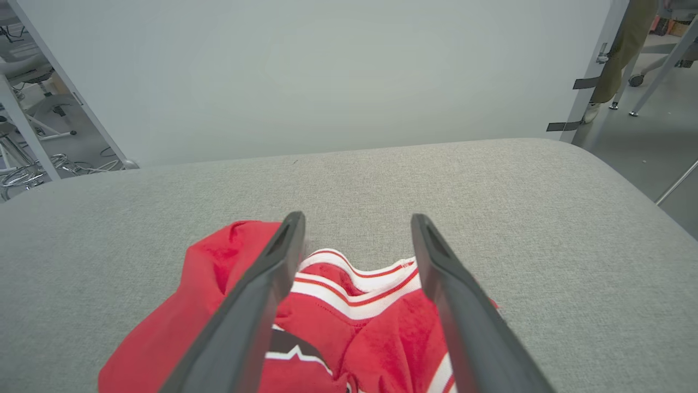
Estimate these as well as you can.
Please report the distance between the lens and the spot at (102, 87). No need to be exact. Somewhere near 25 in.
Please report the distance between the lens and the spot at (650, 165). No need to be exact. Somewhere near 39 in.
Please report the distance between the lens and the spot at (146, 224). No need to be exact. Somewhere near 13 in.
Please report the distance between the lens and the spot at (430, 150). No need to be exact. Somewhere near 17 in.
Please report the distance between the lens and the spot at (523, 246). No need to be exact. Somewhere near 10 in.
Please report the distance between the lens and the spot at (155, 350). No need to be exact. Somewhere near 7 in.
